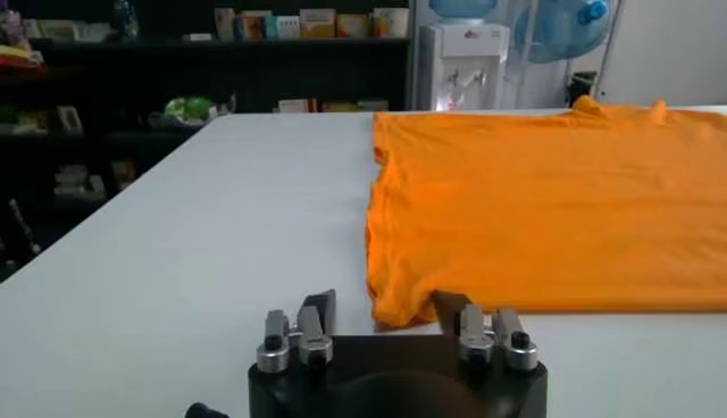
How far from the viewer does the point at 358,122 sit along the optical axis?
0.534m

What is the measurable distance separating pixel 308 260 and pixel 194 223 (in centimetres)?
11.3

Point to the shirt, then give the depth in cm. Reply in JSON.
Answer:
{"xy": [398, 304], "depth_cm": 21.4}

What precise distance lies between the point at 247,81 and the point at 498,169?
1.716m

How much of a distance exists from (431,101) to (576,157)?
1216mm

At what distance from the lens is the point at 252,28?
164.6 centimetres

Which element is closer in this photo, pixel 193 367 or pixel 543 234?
pixel 193 367

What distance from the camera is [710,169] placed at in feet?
1.215

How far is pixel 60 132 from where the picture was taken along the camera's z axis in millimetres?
1683

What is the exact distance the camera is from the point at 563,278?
0.233 metres

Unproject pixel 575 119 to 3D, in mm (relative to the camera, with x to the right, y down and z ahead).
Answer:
(291, -129, 517)

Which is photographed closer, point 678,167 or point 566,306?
point 566,306

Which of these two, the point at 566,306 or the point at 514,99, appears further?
the point at 514,99

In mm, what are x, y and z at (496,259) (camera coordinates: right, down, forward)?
(89, 32, 254)

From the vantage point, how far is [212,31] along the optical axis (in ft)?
5.662

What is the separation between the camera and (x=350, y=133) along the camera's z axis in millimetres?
490

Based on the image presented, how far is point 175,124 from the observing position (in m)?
1.655

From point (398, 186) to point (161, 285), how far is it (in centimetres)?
20.8
